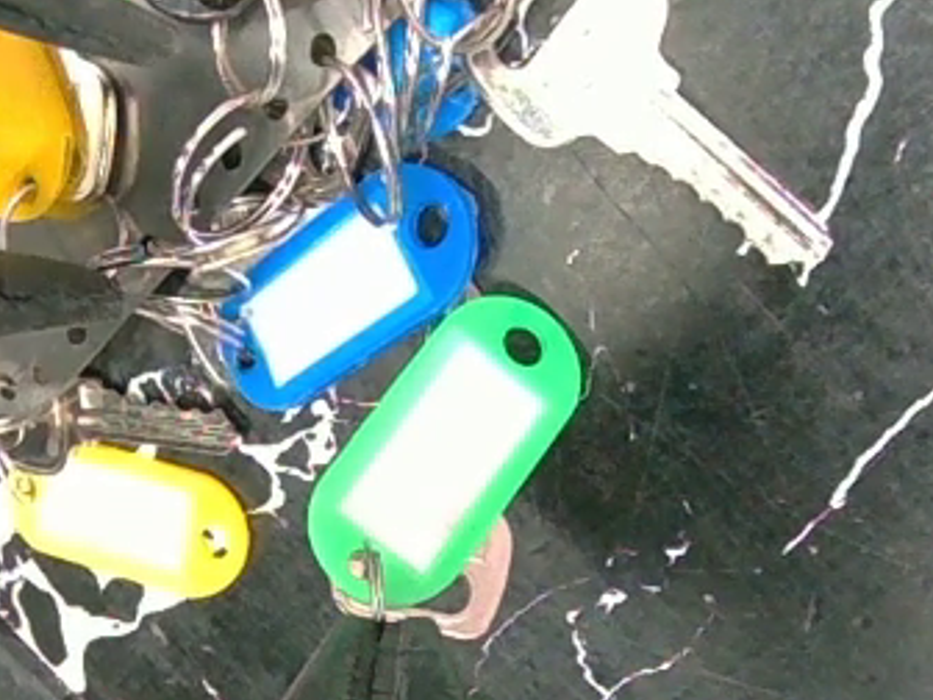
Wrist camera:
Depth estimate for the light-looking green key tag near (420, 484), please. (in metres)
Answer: about 0.157 m
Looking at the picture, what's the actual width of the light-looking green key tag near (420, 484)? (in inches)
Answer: about 0.8 in
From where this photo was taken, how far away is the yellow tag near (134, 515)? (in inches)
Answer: about 8.3 in
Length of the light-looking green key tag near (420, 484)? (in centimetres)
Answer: about 4.8 cm
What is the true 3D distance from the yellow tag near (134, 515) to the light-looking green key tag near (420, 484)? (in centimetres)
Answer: about 7.4 cm
